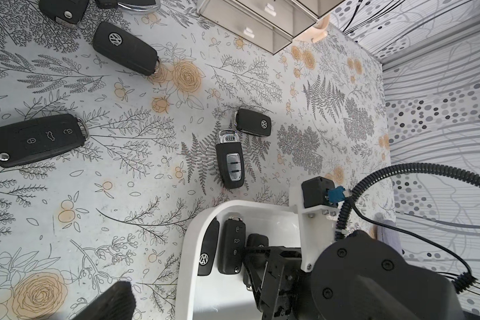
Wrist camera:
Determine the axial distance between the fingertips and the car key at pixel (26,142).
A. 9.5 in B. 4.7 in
B.
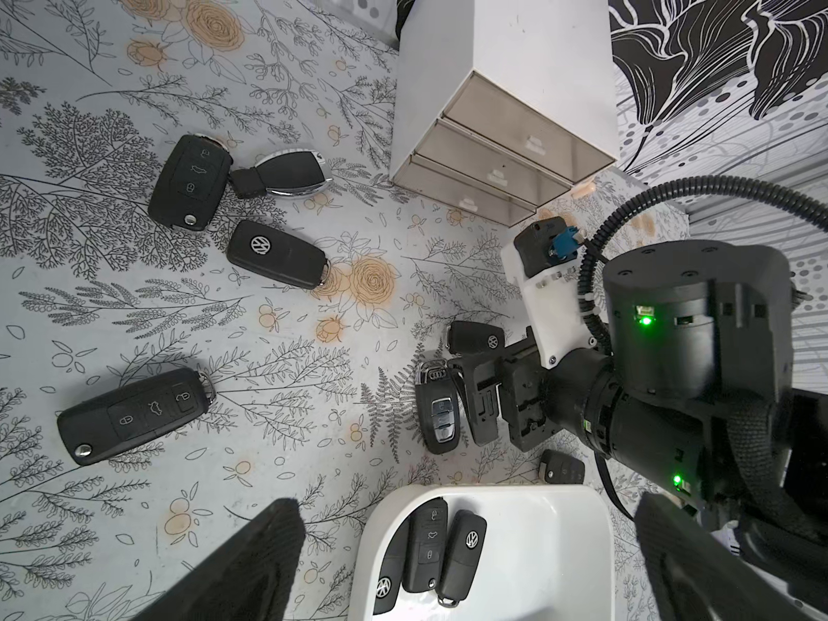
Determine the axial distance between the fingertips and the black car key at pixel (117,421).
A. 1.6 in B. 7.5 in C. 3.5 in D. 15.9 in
C.
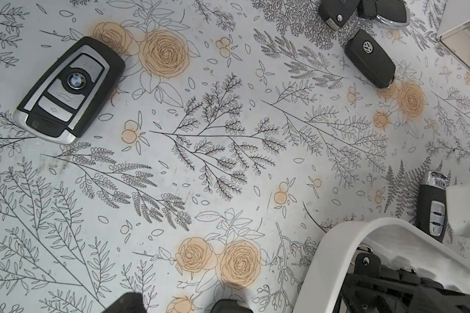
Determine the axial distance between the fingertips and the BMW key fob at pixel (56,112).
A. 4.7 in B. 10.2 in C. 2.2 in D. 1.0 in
A.
